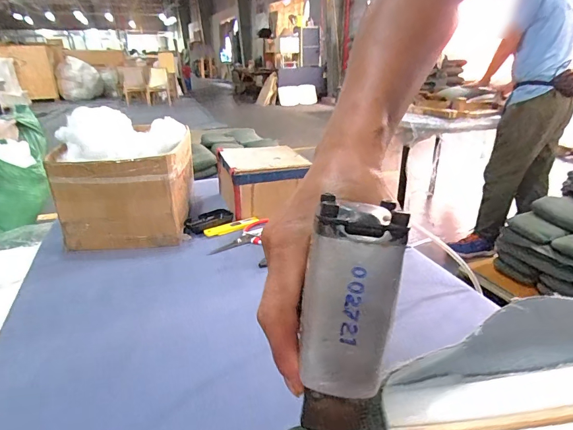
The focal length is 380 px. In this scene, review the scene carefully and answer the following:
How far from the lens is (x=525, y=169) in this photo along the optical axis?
6.906ft

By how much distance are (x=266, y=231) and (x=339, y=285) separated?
0.080m

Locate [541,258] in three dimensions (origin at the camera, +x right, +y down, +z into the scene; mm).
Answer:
(1077, 186, 1625)

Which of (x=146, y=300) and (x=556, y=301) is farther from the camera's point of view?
(x=146, y=300)

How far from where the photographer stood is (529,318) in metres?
0.242

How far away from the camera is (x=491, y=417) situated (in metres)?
0.217

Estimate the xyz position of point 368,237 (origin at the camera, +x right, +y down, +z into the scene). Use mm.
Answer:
(35, 10, 163)

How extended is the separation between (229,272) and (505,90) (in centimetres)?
237.8

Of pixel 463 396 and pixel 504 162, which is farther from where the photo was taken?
pixel 504 162

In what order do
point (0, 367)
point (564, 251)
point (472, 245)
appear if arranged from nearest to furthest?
point (0, 367) → point (564, 251) → point (472, 245)

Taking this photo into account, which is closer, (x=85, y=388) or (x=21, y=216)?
(x=85, y=388)

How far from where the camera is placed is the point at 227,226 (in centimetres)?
86.9

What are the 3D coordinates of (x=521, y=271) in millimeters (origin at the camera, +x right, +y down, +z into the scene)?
(1019, 246, 1669)

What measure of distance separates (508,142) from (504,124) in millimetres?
104

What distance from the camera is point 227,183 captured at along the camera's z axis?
3.469 feet

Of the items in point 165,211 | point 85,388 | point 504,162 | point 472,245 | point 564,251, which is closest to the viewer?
point 85,388

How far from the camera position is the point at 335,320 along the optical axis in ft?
0.562

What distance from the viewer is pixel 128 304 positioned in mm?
590

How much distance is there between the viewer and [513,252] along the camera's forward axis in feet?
5.606

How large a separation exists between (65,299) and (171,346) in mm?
222

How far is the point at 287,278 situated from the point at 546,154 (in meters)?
2.405

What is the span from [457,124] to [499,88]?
1.642 ft

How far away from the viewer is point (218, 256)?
0.753 meters
